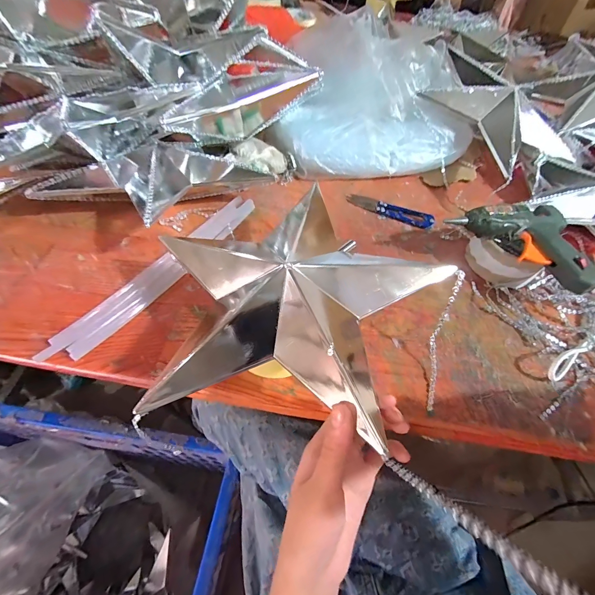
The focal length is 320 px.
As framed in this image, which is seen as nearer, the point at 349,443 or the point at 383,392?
the point at 349,443

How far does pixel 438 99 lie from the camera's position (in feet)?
1.47

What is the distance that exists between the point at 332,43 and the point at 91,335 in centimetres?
49.8

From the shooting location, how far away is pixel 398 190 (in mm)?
475

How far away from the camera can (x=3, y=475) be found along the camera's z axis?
0.64 metres

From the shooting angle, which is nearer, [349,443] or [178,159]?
[349,443]

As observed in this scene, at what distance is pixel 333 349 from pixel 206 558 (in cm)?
45.9

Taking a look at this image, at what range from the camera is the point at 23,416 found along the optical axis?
0.57 meters

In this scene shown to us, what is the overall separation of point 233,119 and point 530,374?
47.7 centimetres

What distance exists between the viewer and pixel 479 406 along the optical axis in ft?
0.90

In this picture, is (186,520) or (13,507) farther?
(186,520)

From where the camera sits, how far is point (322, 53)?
48.4 centimetres

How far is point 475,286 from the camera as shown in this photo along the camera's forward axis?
0.36 metres

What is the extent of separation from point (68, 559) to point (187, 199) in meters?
0.84

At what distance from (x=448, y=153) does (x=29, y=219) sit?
56.4 centimetres

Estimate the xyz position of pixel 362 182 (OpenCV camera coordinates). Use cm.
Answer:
(9.9, -16.8, 48.0)

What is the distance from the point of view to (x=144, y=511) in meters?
0.91

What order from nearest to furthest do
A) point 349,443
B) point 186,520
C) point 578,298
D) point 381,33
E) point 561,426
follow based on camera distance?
point 349,443 → point 561,426 → point 578,298 → point 381,33 → point 186,520

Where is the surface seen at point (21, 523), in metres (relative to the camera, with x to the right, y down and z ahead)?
(-0.520, 0.433, 0.595)

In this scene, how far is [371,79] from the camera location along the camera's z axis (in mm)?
451

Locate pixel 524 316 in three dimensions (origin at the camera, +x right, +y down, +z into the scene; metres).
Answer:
(0.252, 0.022, 0.335)

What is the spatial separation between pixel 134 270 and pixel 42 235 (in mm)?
126

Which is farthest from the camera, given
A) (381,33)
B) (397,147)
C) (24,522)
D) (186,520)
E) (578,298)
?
(186,520)
